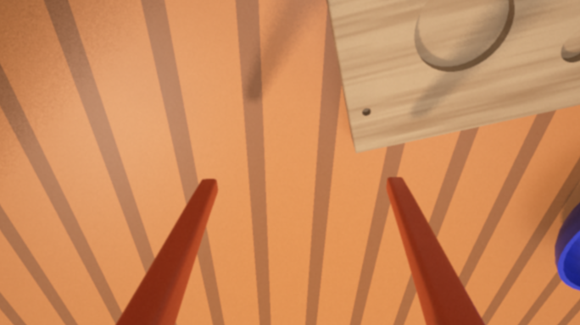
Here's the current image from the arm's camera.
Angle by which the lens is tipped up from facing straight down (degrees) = 40
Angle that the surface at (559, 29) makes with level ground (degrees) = 0
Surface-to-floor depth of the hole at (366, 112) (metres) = 0.003
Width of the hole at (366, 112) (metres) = 0.004
